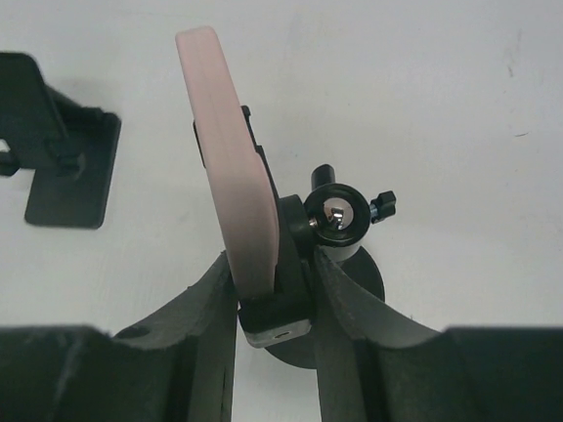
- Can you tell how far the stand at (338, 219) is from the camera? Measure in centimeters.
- 14.7 cm.
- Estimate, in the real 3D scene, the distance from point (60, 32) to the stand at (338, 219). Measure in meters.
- 0.405 m.
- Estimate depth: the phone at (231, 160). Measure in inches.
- 3.2 in.
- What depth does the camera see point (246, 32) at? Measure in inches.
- 15.4 in.
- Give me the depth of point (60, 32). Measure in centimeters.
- 39.7 cm.
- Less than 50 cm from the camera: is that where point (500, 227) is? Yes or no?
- Yes.
